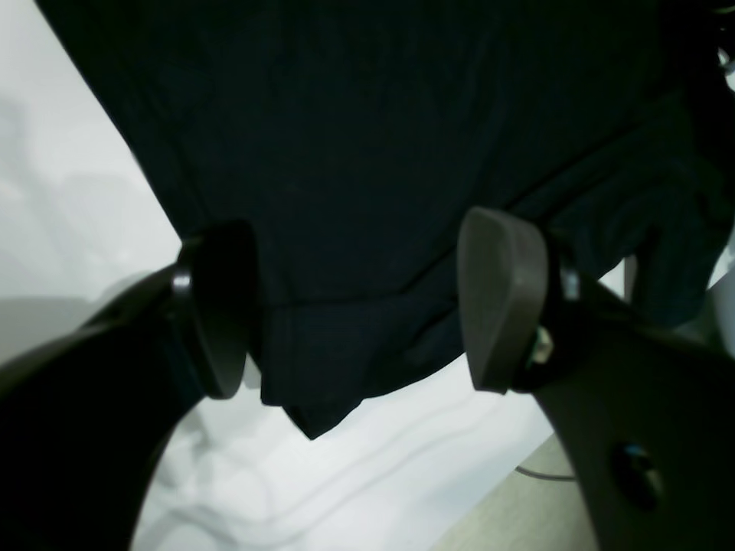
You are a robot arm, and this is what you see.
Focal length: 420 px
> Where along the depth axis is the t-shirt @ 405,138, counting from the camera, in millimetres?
It's 324 millimetres away.
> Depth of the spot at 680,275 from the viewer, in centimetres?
Its depth is about 45.7 centimetres.
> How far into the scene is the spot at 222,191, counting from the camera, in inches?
That's 10.7 inches.
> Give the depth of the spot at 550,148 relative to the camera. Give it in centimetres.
Roughly 38.7 centimetres.
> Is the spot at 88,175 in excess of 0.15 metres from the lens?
Yes.
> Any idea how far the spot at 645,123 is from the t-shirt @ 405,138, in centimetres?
Somewhere around 29.2 centimetres.
